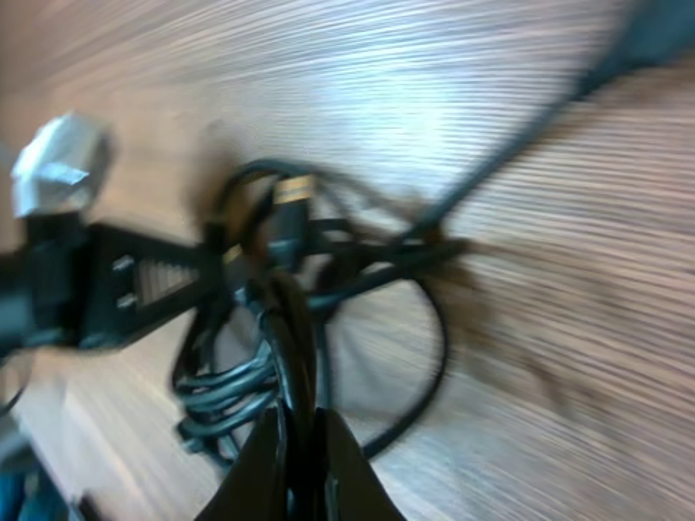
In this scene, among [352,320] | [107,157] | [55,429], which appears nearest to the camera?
[352,320]

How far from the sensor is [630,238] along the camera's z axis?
0.496 ft

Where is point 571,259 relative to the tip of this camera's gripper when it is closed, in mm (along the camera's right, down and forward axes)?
(83, -35, 68)

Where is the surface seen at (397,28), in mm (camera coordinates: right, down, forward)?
(20, -97, 197)

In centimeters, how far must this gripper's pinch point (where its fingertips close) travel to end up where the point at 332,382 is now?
14.6

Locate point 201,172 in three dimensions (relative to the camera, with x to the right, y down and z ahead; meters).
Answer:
(-0.096, -0.058, 0.302)

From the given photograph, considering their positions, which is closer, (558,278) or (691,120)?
(691,120)

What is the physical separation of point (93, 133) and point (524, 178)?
228 millimetres

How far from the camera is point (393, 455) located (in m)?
0.220

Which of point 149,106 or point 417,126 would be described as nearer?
point 417,126

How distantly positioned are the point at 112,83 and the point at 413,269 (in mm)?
329

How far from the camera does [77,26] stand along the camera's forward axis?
1.373ft

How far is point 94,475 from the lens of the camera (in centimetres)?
49.9

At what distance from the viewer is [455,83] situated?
183 millimetres

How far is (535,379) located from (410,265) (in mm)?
62

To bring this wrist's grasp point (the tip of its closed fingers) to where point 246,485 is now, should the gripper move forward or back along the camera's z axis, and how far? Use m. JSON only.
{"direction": "back", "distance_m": 0.033}

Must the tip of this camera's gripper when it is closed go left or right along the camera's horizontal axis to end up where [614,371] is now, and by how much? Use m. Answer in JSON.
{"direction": "right", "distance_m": 0.094}

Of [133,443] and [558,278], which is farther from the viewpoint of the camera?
[133,443]

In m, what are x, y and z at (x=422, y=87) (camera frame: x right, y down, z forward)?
(0.030, -0.070, 0.192)

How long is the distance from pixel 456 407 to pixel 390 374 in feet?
0.110

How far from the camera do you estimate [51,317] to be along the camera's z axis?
208 mm

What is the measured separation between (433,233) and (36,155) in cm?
21.1

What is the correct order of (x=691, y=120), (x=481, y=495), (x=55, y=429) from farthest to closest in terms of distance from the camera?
(x=55, y=429)
(x=481, y=495)
(x=691, y=120)

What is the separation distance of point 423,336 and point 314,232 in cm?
7.0

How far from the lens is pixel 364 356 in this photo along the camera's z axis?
225 millimetres

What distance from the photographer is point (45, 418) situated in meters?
0.613

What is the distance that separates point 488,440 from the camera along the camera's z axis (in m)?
0.188
